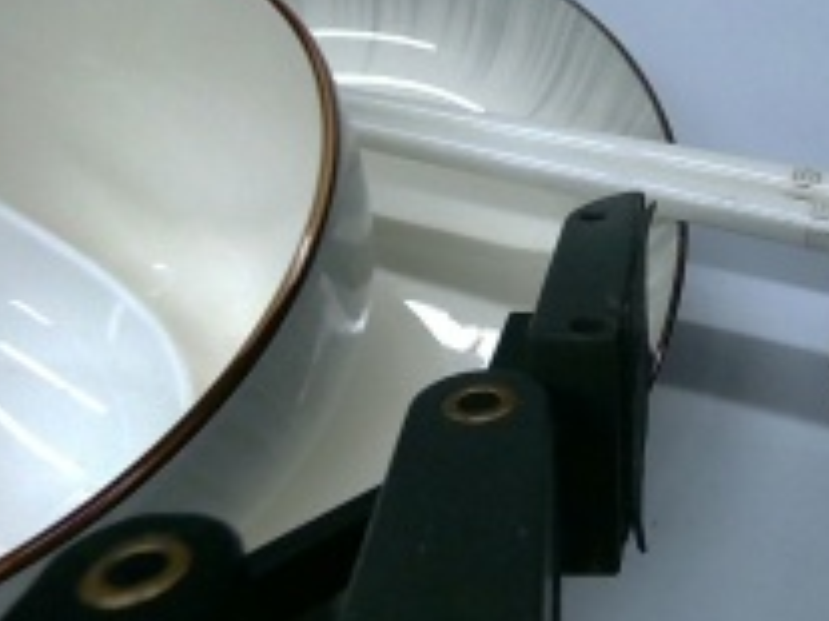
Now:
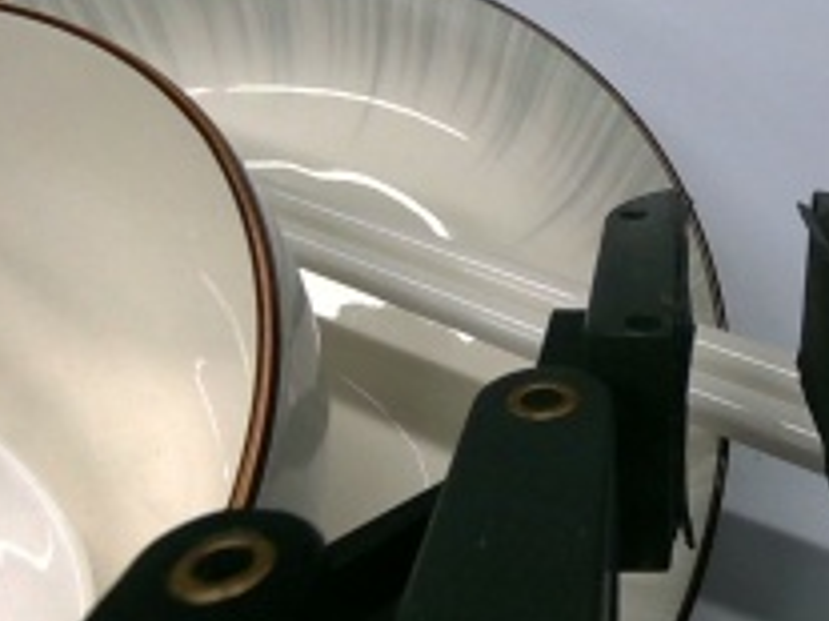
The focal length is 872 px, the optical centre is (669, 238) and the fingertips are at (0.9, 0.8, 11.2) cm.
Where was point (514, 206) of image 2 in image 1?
[506, 105]
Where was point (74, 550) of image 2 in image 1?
[174, 352]
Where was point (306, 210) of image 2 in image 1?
[360, 103]
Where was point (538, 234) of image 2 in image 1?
[535, 114]
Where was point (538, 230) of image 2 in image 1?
[533, 113]
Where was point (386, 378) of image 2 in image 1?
[423, 248]
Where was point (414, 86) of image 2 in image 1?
[408, 23]
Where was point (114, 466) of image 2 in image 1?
[199, 311]
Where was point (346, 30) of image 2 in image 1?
out of view
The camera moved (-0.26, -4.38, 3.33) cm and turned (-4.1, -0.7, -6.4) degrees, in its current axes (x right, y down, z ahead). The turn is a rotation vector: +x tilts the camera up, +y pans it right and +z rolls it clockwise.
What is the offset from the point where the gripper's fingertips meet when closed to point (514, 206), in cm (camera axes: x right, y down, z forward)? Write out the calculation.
Same point in image 1: (506, 105)
Lens distortion: small
With the camera's turn undone = (506, 105) rotated by (4.1, 0.7, 6.4) degrees = (534, 24)
Parallax in y = 24 - 206 = -182 px
Pixels from centre = 24 - 238 = -214 px
Depth = (focal length · move down - pixels from centre · move ahead) / parallax = (872 · (-4.38) - (-214) · 3.33) / (-182) = (-3819.36 - (-712.62)) / (-182) = -3106.74 / (-182) = 17.1 cm
Right of the camera = (x - centre x) · depth / focal length = (514 - 669) · 17.1 / 872 = -3.0 cm
Down from the camera = (y - centre y) · depth / focal length = (206 - 238) · 17.1 / 872 = -0.6 cm
From the fingertips = (right, down, depth) - fingertips = (-3.0, -0.6, 17.1) - (0.9, 0.8, 11.2) = (-3.9, -1.4, 5.9) cm
Is that point where the fingertips would close? no
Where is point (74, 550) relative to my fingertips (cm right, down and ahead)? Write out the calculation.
Same point in image 1: (174, 352)
Lens distortion: small
With the camera's turn undone = (174, 352) rotated by (4.1, 0.7, 6.4) degrees = (184, 234)
Parallax in y = 234 - 550 = -316 px
Pixels from centre = 234 - 238 = -4 px
Depth = (focal length · move down - pixels from centre · move ahead) / parallax = (872 · (-4.38) - (-4) · 3.33) / (-316) = (-3819.36 - (-13.32)) / (-316) = -3806.04 / (-316) = 12.0 cm
Right of the camera ≈ -8.3 cm
Down from the camera ≈ 4.4 cm
From the fingertips = (right, down, depth) - fingertips = (-8.3, 4.4, 12.0) - (0.9, 0.8, 11.2) = (-9.2, 3.6, 0.8) cm
Is that point where the fingertips would close? no
